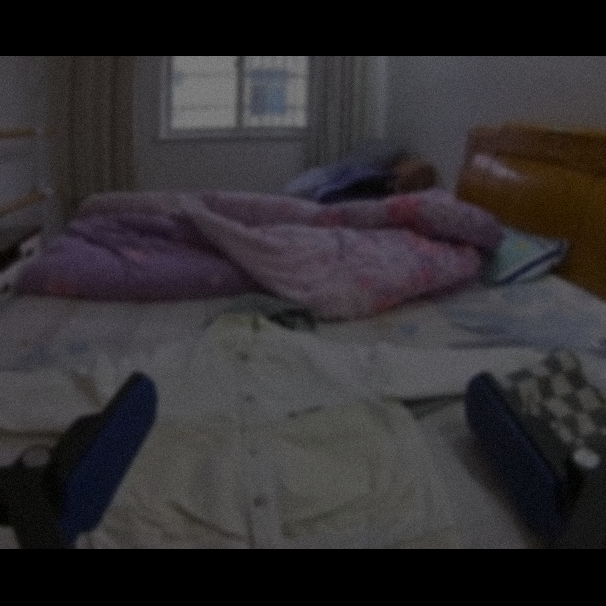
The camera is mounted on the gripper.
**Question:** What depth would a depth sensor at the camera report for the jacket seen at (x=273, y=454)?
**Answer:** It's about 0.57 m away.

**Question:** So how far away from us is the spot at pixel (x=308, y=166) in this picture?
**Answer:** Somewhere near 3.21 m.

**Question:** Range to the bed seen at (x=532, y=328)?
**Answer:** Around 0.94 m.

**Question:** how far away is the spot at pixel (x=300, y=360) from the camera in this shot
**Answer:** Around 0.78 m.

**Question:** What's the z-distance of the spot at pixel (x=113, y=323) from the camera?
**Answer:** Depth: 0.88 m.

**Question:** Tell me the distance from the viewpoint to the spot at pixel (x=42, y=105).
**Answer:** Depth: 2.36 m.

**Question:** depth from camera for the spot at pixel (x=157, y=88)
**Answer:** It's roughly 2.72 m from the lens.

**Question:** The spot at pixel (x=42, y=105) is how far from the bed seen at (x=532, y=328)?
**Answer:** That's roughly 3.54 m.

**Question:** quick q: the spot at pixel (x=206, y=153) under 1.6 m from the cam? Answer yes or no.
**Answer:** No

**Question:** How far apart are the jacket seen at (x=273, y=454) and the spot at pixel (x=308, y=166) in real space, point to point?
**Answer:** Straight line: 3.00 m.

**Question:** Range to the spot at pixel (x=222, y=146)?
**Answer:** Roughly 3.04 m.

